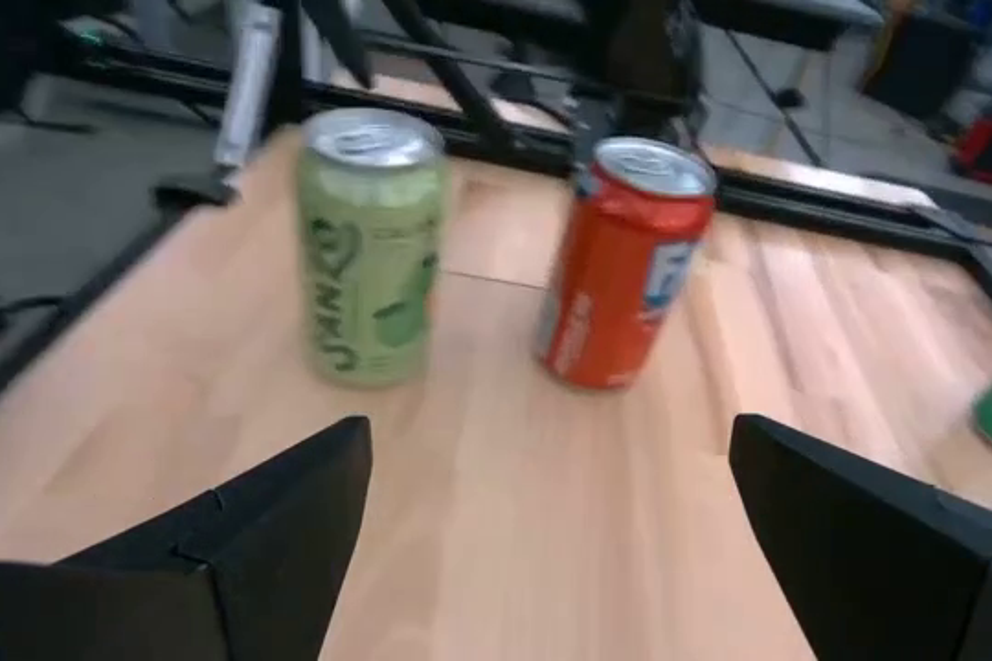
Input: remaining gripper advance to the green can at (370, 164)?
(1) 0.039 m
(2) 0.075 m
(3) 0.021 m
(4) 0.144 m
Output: 4
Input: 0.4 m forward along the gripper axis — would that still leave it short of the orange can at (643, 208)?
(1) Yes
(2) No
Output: 2
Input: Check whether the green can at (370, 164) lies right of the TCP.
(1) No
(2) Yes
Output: 1
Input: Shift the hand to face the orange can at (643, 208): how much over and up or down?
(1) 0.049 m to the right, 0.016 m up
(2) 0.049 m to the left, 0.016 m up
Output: 1
